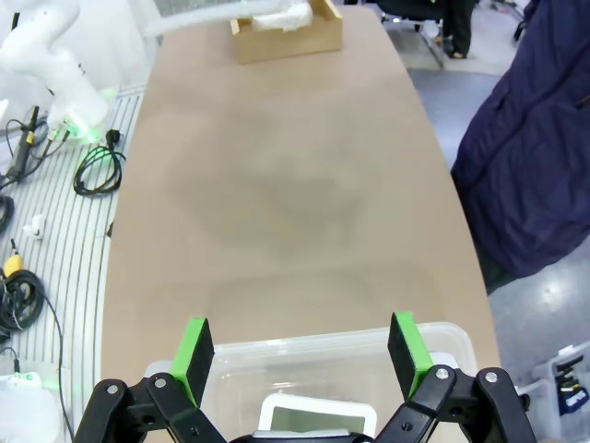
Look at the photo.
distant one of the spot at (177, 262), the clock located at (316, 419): the spot at (177, 262)
